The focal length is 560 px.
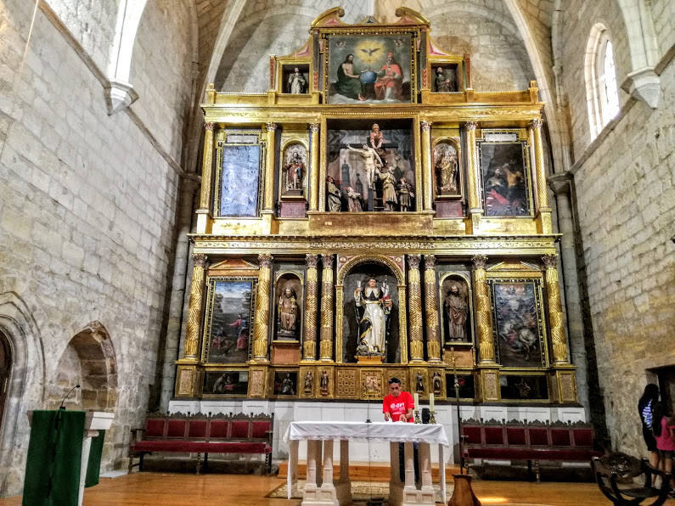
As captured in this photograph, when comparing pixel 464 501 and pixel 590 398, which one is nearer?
pixel 464 501

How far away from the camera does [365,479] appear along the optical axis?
9.77 metres

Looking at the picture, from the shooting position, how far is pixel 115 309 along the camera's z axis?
10.7m

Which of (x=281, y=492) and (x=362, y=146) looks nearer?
(x=281, y=492)

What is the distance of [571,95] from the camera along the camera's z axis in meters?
14.1

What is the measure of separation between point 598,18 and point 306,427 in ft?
36.0

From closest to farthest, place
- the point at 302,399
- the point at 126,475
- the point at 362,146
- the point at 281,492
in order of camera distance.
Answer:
the point at 281,492, the point at 126,475, the point at 302,399, the point at 362,146

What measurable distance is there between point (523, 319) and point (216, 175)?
8115 mm

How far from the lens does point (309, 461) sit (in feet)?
22.1

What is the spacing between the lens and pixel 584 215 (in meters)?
13.0

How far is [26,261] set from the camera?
7.96 meters

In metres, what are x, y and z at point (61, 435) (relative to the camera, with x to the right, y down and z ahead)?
(-2.60, 1.72, 5.27)

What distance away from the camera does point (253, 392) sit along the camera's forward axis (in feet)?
39.3

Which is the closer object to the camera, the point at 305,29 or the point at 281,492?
the point at 281,492

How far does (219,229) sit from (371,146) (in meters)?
4.33

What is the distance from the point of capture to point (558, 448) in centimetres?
1048

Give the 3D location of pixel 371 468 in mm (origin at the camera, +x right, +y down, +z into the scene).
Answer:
(611, 3873, 10047)

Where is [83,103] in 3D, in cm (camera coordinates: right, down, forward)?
(-433, -256, 952)

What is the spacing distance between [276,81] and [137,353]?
7.72 metres

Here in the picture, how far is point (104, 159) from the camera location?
404 inches

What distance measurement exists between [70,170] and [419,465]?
7030 millimetres

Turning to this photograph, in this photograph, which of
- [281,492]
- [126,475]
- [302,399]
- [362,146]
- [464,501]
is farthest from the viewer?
[362,146]

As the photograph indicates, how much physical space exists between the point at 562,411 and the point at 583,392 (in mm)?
1428
